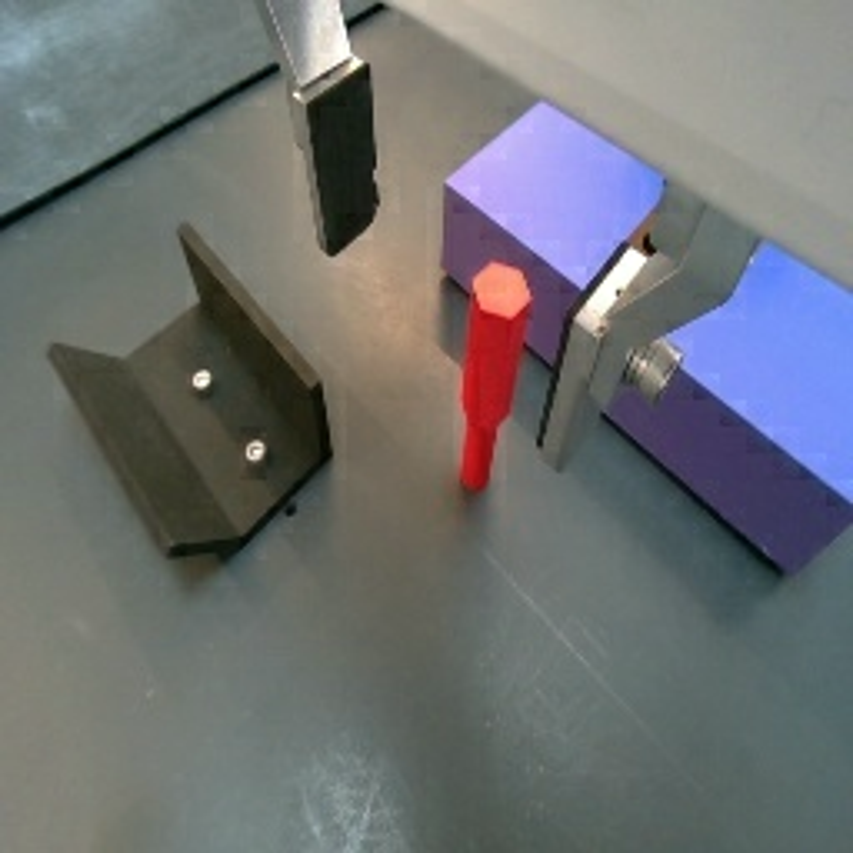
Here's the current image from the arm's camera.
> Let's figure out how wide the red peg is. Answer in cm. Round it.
To grasp the red peg, the gripper must open about 2 cm.
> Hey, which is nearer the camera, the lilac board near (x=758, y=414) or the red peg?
Depth-wise, of the lilac board near (x=758, y=414) and the red peg, the nearer is the red peg.
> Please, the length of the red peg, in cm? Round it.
The length of the red peg is about 10 cm.
